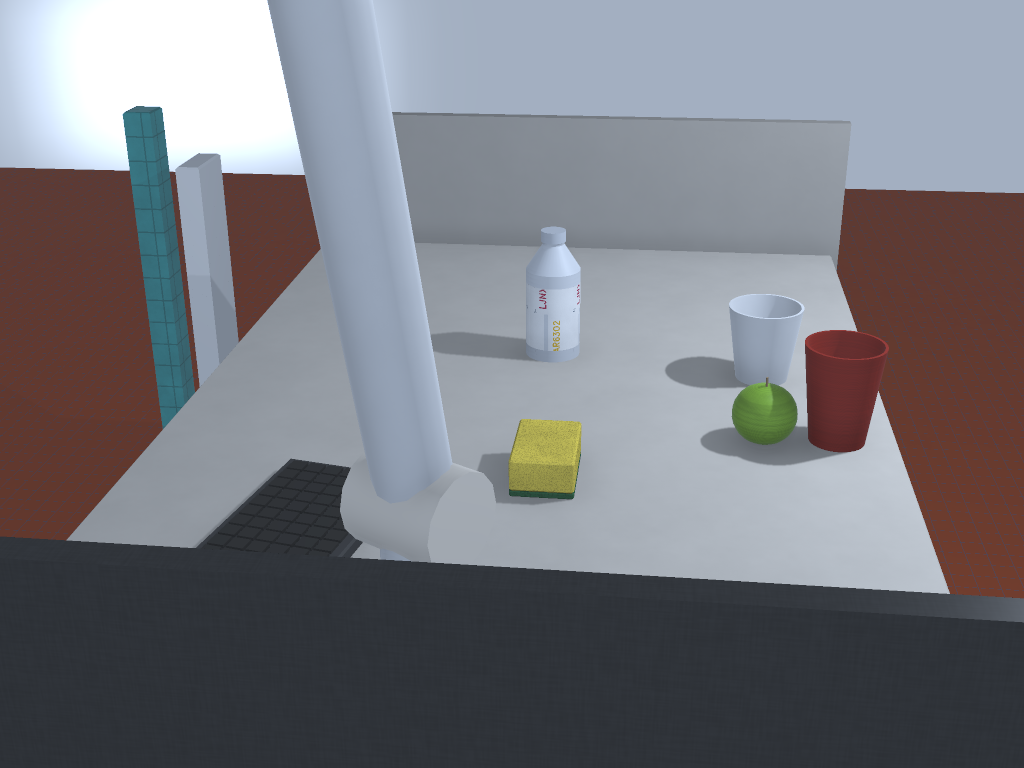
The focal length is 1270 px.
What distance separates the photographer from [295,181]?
5.914m

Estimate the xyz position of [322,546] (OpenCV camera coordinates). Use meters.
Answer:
(-0.166, 0.143, 1.110)

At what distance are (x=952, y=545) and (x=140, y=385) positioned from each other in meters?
2.287

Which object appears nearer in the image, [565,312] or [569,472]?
[569,472]

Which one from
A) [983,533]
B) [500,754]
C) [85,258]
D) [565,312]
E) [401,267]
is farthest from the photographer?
[85,258]

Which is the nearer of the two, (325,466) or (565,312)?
(325,466)

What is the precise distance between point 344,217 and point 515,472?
0.488 m

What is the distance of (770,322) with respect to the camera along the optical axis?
1.422 meters

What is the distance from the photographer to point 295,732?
64.1cm

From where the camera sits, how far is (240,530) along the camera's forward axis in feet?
3.740

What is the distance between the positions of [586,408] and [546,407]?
4.5 centimetres

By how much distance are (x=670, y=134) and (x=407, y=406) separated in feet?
3.737

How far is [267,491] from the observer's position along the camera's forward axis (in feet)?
3.948

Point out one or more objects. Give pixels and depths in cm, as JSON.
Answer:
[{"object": "cup", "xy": [764, 336], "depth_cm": 143.2}, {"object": "bottle", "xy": [553, 300], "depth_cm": 150.7}]

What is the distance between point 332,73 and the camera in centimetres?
72.9

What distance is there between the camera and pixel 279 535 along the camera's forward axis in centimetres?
113.1

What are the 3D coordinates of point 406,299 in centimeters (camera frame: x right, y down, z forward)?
(-6.8, -5.5, 81.7)

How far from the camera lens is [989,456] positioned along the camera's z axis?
3.266 m
